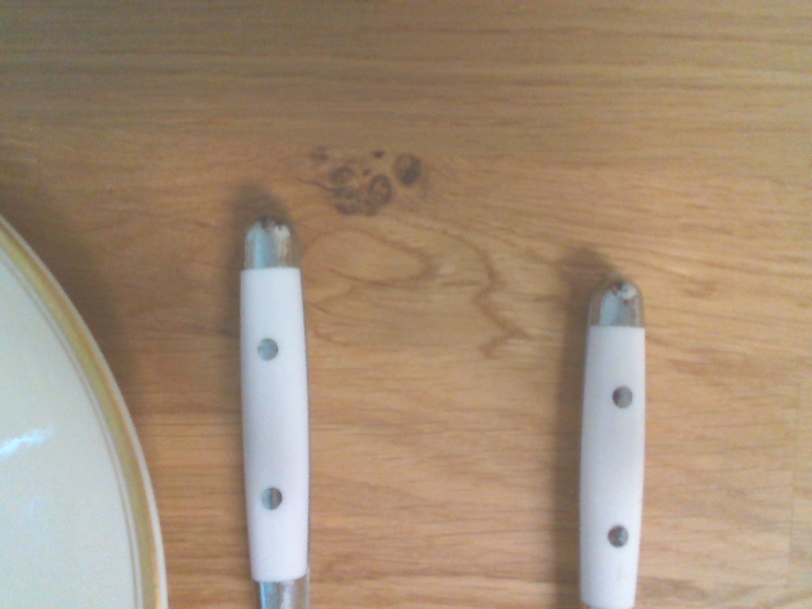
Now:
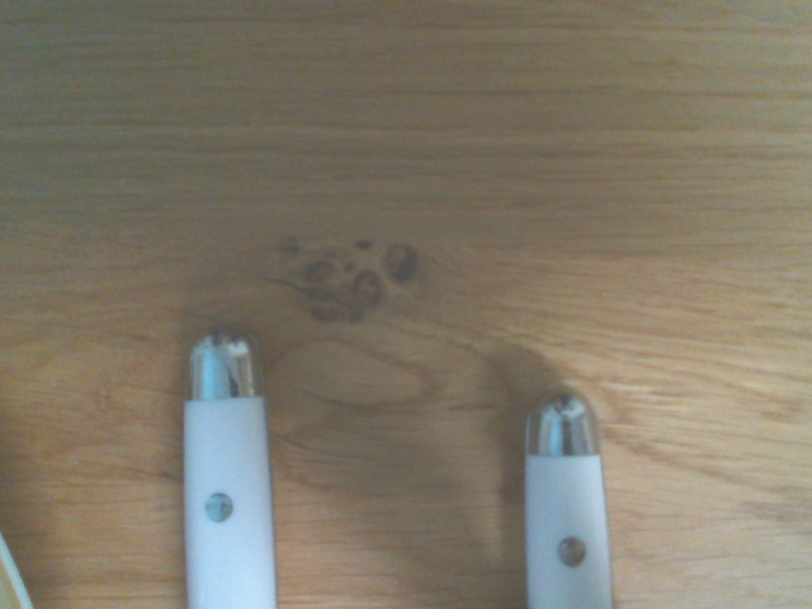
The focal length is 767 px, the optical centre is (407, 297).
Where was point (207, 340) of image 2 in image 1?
[257, 224]
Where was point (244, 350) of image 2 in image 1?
[286, 233]
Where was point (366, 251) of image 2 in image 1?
[379, 160]
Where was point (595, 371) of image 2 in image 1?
[557, 257]
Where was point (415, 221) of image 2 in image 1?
[418, 136]
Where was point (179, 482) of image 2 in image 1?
[234, 335]
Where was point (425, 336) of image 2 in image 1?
[425, 228]
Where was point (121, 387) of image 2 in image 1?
[187, 263]
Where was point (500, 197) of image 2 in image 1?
[486, 118]
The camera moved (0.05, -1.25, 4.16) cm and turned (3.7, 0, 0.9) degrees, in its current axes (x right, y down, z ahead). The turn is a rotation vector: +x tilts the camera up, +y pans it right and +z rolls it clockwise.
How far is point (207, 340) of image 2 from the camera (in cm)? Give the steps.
Match in image 1: (257, 224)
Lens distortion: small
Without the rotation = (257, 224) rotated by (-3.7, 0, -0.9) degrees = (257, 276)
Parallax in y = 276 - 340 = -64 px
Pixels from centre = 276 - 297 = -21 px
Depth = (focal length * move down - pixels from centre * move ahead) / parallax = (767 * (-1.25) - (-21) * 4.16) / (-64) = (-958.75 - (-87.36)) / (-64) = -871.39 / (-64) = 13.6 cm
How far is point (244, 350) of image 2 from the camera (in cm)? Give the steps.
Match in image 1: (286, 233)
Lens distortion: small
Without the rotation = (286, 233) rotated by (-3.7, 0, -0.9) degrees = (286, 285)
Parallax in y = 285 - 350 = -65 px
Pixels from centre = 285 - 297 = -12 px
Depth = (focal length * move down - pixels from centre * move ahead) / parallax = (767 * (-1.25) - (-12) * 4.16) / (-65) = (-958.75 - (-49.92)) / (-65) = -908.83 / (-65) = 14.0 cm
